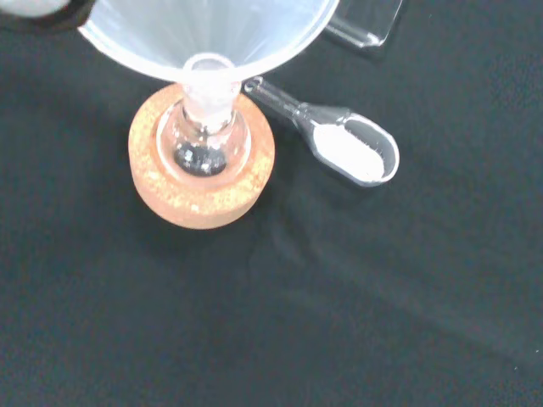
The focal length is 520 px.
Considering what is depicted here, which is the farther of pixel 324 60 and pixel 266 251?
pixel 324 60

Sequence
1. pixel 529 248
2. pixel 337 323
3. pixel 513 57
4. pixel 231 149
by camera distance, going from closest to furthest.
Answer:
1. pixel 231 149
2. pixel 337 323
3. pixel 529 248
4. pixel 513 57

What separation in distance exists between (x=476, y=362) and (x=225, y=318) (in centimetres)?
15.1

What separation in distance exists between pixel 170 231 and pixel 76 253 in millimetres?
50

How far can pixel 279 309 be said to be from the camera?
292mm

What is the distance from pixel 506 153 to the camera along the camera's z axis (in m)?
0.362

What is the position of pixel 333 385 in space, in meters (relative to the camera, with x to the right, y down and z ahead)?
(0.033, 0.100, 0.286)

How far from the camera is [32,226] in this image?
0.276 meters

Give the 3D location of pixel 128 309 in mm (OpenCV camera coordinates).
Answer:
(-77, 55, 274)

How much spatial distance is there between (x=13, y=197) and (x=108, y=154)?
0.054m

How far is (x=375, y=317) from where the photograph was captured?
0.996 feet

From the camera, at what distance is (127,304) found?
27.5 centimetres

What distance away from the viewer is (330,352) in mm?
291

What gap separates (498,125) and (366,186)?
11.5 cm

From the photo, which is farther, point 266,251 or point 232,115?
point 266,251

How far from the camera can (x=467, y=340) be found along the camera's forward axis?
312mm

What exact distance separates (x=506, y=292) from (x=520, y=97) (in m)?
0.146

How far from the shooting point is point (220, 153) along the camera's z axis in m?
0.269

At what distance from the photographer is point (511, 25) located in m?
0.401

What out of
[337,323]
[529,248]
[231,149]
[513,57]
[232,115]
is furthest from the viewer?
[513,57]

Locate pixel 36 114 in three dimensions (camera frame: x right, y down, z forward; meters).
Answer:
(-0.134, -0.051, 0.295)

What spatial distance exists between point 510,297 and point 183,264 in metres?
0.204

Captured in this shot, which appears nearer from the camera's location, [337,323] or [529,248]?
[337,323]
